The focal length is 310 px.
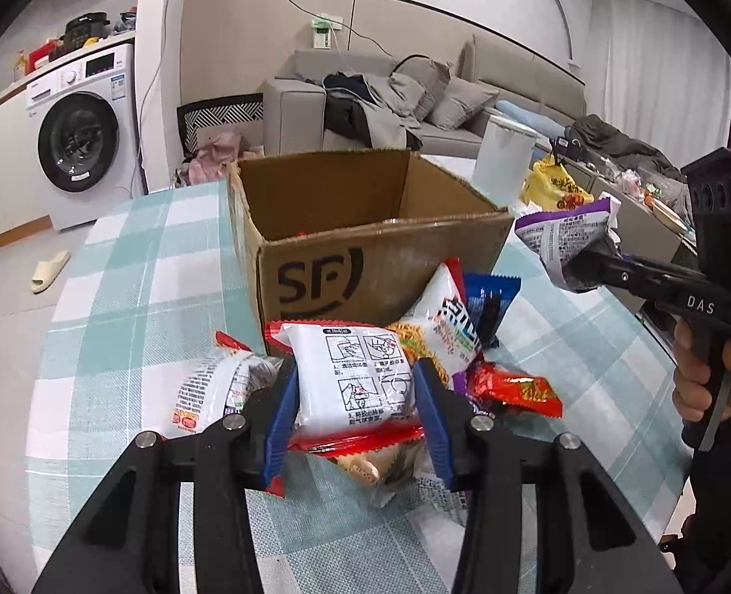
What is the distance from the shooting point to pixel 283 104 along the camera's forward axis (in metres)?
1.329

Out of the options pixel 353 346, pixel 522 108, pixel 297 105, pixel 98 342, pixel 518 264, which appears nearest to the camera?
pixel 353 346

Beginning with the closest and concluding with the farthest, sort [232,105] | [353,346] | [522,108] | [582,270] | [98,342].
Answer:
1. [353,346]
2. [582,270]
3. [98,342]
4. [232,105]
5. [522,108]

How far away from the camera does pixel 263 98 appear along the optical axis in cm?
188.7

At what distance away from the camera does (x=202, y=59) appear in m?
1.594

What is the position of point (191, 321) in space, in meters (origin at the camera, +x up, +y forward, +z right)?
(-0.028, 0.293, -0.189)

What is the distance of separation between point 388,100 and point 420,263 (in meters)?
2.105

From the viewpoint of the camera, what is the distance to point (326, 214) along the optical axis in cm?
40.7

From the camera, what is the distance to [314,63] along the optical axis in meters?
1.924

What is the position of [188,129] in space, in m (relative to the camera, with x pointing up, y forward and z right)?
(1.317, 1.856, -1.405)

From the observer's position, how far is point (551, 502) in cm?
5.3

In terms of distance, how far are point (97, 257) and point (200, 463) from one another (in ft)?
1.581

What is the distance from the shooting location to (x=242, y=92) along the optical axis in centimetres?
195.9

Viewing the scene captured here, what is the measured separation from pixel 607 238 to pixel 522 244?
0.355 m

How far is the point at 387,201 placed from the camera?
43.5 centimetres

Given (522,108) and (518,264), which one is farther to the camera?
(522,108)

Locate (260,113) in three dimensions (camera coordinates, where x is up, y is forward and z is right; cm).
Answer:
(148.7, 205.8, -85.4)

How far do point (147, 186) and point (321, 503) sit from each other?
2.007m

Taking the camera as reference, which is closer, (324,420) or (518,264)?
(324,420)

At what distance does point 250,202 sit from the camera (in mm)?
344

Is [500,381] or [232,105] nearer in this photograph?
[500,381]

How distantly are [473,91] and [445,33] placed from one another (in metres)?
1.047

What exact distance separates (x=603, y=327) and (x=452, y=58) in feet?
11.291
